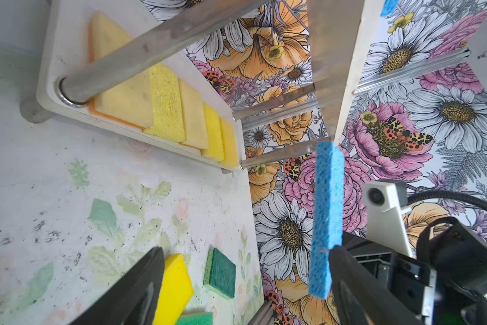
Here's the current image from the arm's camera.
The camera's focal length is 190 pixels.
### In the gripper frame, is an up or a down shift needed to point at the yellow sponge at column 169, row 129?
down

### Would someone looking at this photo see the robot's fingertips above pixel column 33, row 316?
yes

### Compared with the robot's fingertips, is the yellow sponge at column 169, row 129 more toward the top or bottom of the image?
top

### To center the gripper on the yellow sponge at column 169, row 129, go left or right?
left

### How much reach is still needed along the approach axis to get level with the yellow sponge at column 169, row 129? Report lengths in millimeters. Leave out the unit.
216

